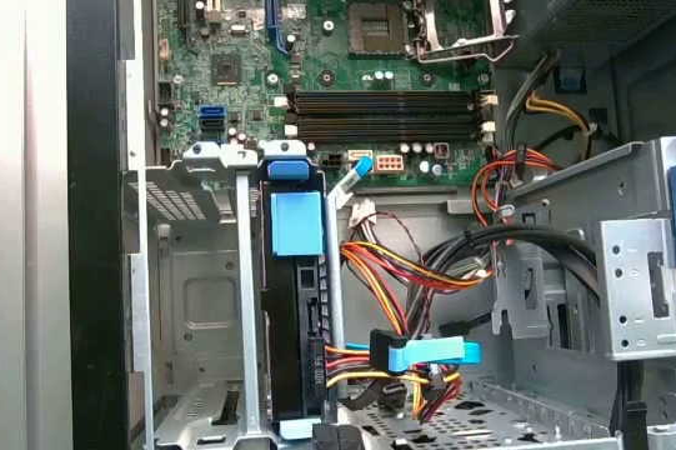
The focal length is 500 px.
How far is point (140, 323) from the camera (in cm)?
18.7
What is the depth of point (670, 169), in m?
0.221
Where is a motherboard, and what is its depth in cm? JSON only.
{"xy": [284, 44], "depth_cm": 36.0}
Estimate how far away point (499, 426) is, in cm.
26.6
